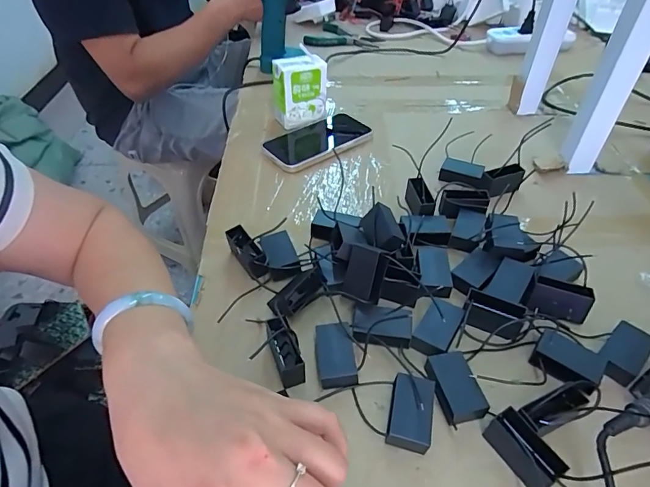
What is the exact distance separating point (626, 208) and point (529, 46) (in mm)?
456

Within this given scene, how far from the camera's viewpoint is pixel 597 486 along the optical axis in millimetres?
276

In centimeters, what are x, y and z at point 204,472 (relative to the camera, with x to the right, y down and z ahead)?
(-5.3, 10.2, 19.0)

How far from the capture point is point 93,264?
33.7cm

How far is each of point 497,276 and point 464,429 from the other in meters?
0.143

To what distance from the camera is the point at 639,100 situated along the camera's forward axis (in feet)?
2.185

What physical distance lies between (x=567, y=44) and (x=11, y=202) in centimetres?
96.5

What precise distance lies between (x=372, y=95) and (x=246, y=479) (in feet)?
2.043

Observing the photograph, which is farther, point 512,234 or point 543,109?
point 543,109

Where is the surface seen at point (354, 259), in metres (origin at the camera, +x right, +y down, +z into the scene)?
(0.026, 0.014, 0.377)

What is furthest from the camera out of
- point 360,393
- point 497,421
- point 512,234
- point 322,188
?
point 322,188

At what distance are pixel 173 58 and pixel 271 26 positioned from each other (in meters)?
0.257

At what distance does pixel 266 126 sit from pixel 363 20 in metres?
0.477

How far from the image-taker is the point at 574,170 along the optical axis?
526 millimetres

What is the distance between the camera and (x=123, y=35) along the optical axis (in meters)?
0.808

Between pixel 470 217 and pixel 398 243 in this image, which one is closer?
pixel 398 243

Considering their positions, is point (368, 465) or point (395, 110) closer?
point (368, 465)

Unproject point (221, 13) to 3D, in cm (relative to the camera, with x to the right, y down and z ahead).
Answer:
(-23.6, -52.5, 97.7)

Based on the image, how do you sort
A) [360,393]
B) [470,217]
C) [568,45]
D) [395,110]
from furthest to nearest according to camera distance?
1. [568,45]
2. [395,110]
3. [470,217]
4. [360,393]

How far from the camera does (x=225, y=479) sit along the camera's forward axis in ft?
0.618

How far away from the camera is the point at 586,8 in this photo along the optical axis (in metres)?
0.888

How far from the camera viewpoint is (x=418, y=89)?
70.8 centimetres

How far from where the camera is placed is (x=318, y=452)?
21.7cm
